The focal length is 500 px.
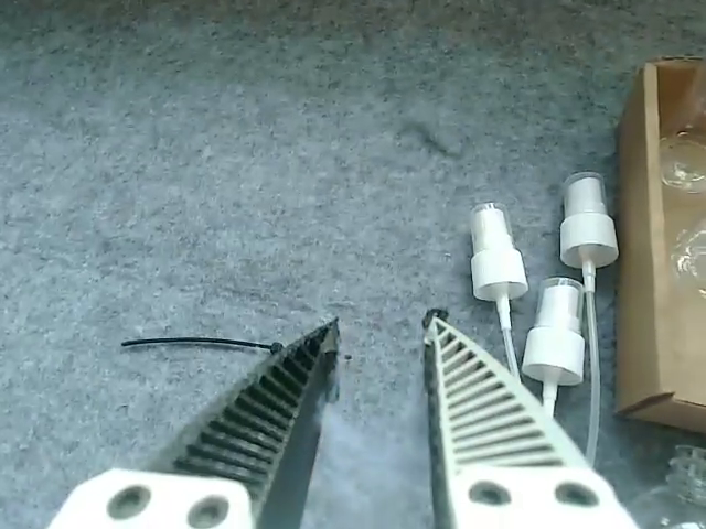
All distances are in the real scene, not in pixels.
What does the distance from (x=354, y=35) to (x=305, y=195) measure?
11.7 centimetres

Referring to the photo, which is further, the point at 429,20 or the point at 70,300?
the point at 429,20

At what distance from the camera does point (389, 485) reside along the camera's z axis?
0.199 m

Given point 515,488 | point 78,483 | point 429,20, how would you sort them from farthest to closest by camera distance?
1. point 429,20
2. point 78,483
3. point 515,488

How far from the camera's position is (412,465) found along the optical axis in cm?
20.1

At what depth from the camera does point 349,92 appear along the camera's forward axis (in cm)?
29.0

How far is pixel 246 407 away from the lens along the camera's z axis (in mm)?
101

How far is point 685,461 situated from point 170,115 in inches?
11.86

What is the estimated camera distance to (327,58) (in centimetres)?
30.3

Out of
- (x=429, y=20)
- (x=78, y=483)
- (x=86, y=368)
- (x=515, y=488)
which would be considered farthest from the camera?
(x=429, y=20)

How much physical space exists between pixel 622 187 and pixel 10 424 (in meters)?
0.302

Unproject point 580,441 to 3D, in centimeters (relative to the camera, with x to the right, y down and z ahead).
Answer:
(9.0, 7.0, 19.8)

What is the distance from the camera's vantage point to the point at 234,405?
0.329ft

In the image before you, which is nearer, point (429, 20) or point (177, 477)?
point (177, 477)

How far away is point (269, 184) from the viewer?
269 mm

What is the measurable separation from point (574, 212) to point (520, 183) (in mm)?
36

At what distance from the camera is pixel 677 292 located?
0.217 meters

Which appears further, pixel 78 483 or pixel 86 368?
pixel 86 368

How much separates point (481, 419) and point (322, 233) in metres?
0.167

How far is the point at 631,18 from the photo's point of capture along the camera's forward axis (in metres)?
0.289

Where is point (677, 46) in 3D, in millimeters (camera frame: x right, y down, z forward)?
(181, -121, 276)

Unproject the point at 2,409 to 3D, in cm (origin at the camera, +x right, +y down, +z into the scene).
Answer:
(-16.3, 6.8, 23.2)

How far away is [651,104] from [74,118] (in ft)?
1.028
